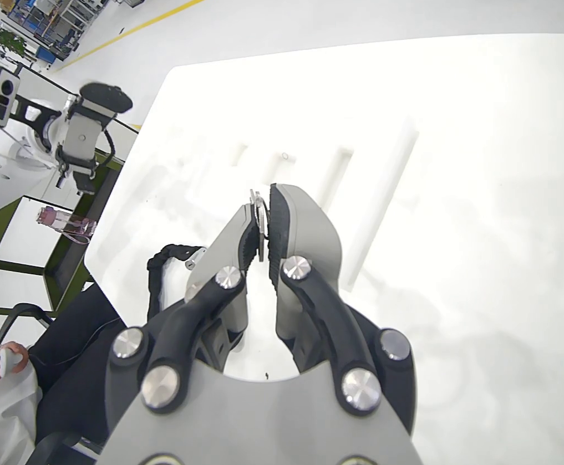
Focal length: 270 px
> Can you measure the spot at pixel (72, 266) to the small silver key located at (258, 212)? Round it. Spell it out.
One hundred thirty-five centimetres.
> How far from the camera would you say the spot at pixel (101, 399) is? Round it. Spell it out.
Sixty-three centimetres.
> Can you tell how far the small silver key located at (258, 212) is from the camera? Round it. Spell it out.
Twelve centimetres.
